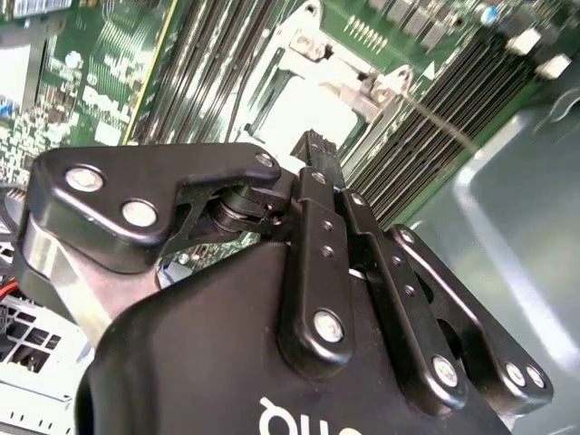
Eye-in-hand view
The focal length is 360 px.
Depth estimate for the surface at (453, 201), please.
a. 21 cm b. 45 cm
a. 21 cm

Report the depth value at the surface at (350, 178).
a. 12 cm b. 22 cm
b. 22 cm

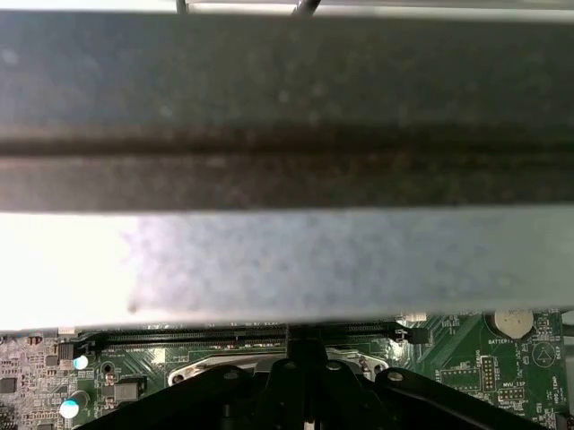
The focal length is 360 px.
Depth estimate for the surface at (38, 348), please.
a. 16 cm b. 12 cm
a. 16 cm

Report the depth value at the surface at (386, 402).
a. 18 cm b. 10 cm c. 31 cm d. 6 cm
b. 10 cm

